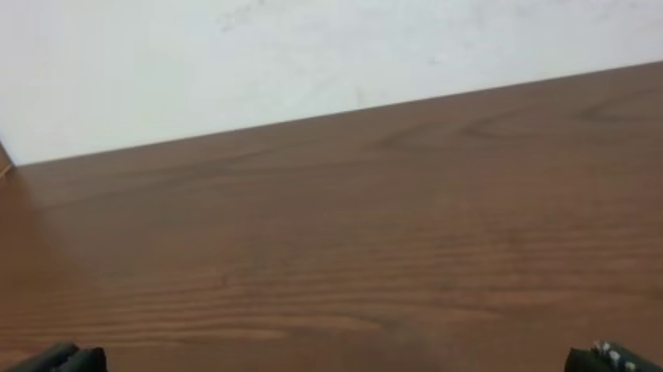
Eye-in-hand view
Does point x=63, y=85 lie beyond 860 mm of the camera? Return a boolean. -> False
What is the Euclidean distance between point x=8, y=39 and point x=63, y=85 in millimeters? -> Point x=63, y=85 lies at a distance from point x=8, y=39 of about 75 mm.
Camera distance of point x=247, y=371 in millimeters? -> Seen from the camera, point x=247, y=371 lies at a depth of 311 mm.
